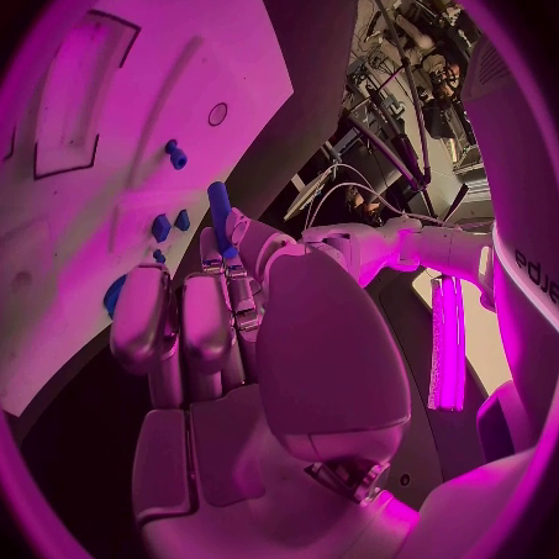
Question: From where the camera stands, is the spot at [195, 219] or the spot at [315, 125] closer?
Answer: the spot at [195, 219]

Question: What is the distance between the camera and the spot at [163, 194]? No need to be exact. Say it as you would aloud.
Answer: one hundred forty-six millimetres

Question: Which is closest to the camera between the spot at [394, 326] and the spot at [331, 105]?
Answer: the spot at [331, 105]

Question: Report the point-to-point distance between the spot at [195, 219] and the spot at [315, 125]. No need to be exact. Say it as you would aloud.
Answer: three hundred thirty-three millimetres

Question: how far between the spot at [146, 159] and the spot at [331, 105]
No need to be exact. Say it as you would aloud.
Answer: four hundred millimetres

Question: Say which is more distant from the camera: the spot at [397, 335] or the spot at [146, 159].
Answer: the spot at [397, 335]

